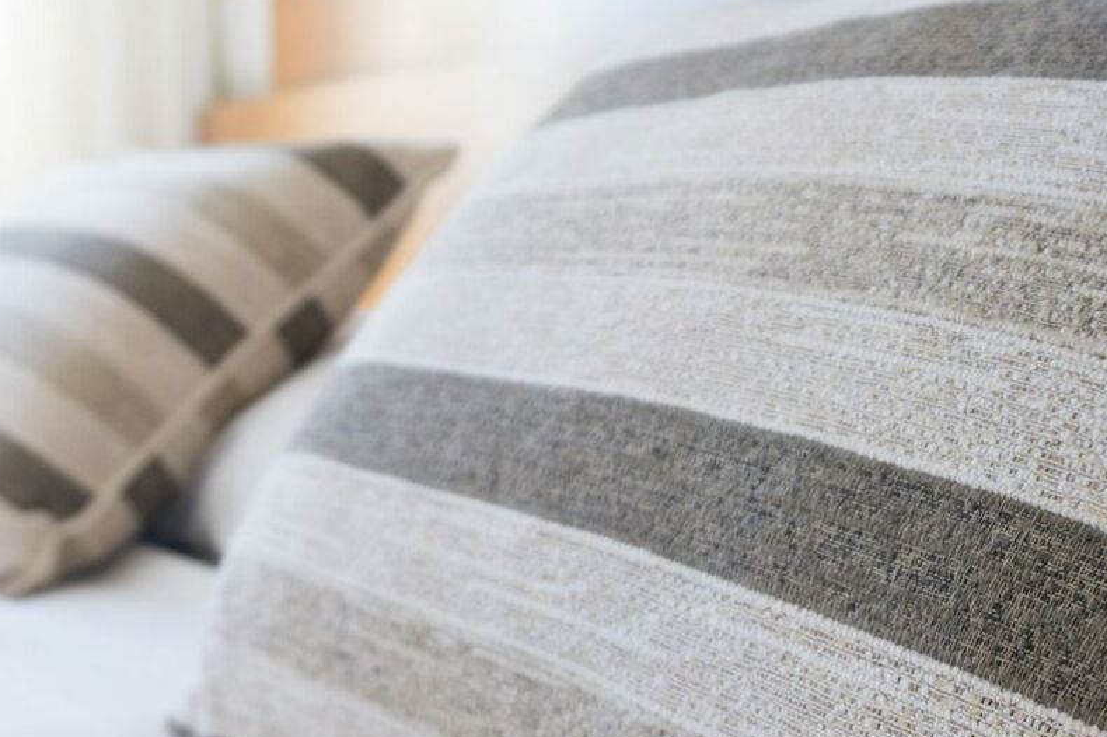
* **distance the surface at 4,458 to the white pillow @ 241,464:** 0.16 meters
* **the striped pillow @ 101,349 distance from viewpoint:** 1.73 meters
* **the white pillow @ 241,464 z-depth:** 1.71 meters
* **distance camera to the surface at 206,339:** 1.76 meters
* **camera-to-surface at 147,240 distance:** 1.78 meters
